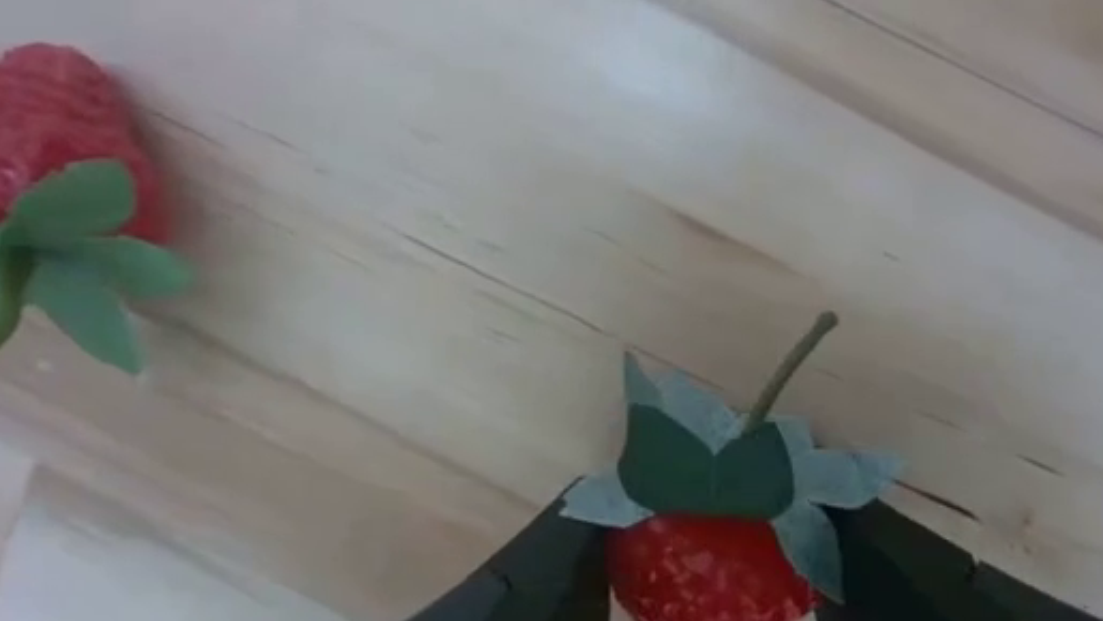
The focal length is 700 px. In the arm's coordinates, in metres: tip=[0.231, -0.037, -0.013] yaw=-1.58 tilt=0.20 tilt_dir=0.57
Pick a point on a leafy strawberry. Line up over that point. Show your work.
Leafy strawberry: pixel (727, 566)
Going straight down, the gripper lands at: (705, 499)
Offset right in the picture ≈ 0.003 m
Offset up in the picture ≈ -0.002 m
Picture right, in the arm's axes = (cos(yaw), sin(yaw)) = (cos(-1.58), sin(-1.58)) = (-0.009, -1.000)
Picture up, in the arm's axes = (-sin(yaw), cos(yaw)) = (1.000, -0.009)
Move = offset right × picture right + offset up × picture up = 0.003 × (-0.009, -1.000) + (-0.002) × (1.000, -0.009) = (-0.002, -0.003) m
Target = tip + move = (0.231, -0.037) + (-0.002, -0.003) = (0.229, -0.040) m
Length of the move = √((-0.002)² + (-0.003)²) = 0.004 m
Lined up before moving (within 0.02 m)? 0.004 < 0.02, so yes
